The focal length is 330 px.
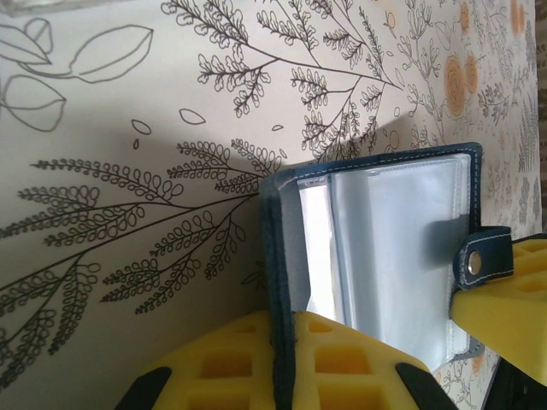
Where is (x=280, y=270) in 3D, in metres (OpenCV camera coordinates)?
(0.001, 0.014, 0.073)

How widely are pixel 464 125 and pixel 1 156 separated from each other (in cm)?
25.5

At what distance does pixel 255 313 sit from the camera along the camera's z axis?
88 millimetres

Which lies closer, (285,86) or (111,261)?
(111,261)

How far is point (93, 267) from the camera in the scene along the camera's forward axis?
0.216ft

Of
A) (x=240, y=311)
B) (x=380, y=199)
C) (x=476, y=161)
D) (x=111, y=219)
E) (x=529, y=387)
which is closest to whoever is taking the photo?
(x=111, y=219)

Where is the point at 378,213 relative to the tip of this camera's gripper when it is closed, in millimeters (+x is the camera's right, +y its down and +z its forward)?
(34, -32, 25)

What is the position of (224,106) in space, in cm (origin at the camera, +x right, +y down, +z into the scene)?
(-1.4, -2.6, 8.8)

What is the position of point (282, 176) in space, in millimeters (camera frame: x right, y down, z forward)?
(2, -9, 100)

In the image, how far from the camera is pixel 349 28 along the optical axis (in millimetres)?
129

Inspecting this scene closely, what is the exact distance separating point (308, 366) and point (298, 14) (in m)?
0.103

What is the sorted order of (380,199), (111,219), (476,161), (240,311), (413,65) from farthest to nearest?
(413,65)
(476,161)
(380,199)
(240,311)
(111,219)

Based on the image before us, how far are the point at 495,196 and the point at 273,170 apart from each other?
0.909 ft

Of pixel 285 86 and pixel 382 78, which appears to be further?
pixel 382 78

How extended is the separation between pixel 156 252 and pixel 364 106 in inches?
4.03

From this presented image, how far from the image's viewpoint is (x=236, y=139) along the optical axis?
0.297 ft

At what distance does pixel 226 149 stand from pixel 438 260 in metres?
0.103

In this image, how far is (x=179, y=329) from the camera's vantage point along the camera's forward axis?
7.9cm

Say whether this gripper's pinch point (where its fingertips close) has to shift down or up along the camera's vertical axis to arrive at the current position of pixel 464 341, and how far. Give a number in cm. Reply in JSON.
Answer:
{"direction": "down", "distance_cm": 2.9}

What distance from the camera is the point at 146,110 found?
73 mm

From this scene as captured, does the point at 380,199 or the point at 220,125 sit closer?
the point at 220,125

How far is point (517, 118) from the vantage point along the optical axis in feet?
1.186

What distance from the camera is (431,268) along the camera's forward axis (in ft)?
0.449

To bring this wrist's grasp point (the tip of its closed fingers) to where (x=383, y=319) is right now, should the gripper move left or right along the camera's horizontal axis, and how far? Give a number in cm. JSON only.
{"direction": "right", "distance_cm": 3.8}

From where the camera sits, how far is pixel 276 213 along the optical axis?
0.076 meters

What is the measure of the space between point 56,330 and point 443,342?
14.9 cm

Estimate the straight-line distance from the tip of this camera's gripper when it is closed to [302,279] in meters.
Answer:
0.017
